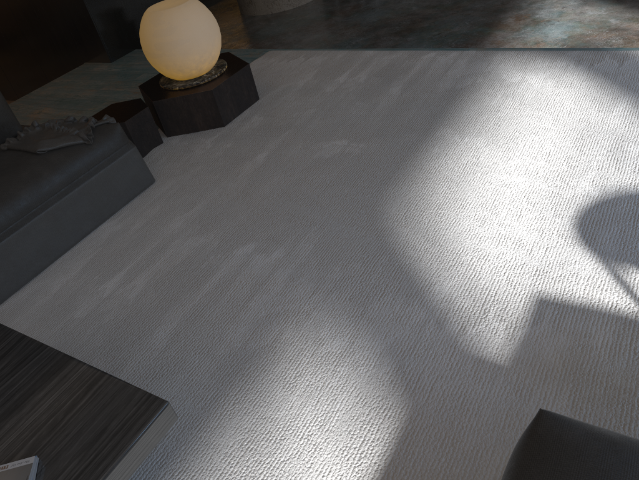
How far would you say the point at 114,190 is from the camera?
104 inches

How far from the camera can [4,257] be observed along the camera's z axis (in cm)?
226

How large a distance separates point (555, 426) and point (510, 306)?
0.74m

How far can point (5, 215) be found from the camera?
2.25m

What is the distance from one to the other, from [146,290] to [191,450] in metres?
0.79

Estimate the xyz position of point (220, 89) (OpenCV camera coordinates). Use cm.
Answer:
(-56, -85, 315)

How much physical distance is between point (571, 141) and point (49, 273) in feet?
7.59

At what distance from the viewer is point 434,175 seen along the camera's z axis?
237cm

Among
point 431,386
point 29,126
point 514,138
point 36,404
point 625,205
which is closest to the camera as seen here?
point 36,404

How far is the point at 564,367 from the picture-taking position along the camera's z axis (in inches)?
59.5

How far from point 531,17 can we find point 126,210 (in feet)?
13.0

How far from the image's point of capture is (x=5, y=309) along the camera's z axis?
2257mm

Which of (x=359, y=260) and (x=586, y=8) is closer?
(x=359, y=260)

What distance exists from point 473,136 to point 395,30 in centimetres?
314

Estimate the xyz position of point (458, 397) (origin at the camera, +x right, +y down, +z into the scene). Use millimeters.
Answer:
(376, 425, 1500)

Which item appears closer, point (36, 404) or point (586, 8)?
point (36, 404)

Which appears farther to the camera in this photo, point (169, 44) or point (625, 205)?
point (169, 44)

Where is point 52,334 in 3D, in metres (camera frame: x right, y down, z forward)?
(-1.00, 0.35, 2.07)

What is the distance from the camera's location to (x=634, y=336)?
1543 mm

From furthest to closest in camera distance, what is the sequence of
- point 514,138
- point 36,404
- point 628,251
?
point 514,138 → point 628,251 → point 36,404

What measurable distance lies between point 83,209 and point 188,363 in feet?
3.67

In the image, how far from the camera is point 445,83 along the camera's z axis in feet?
10.1

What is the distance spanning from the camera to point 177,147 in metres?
3.13
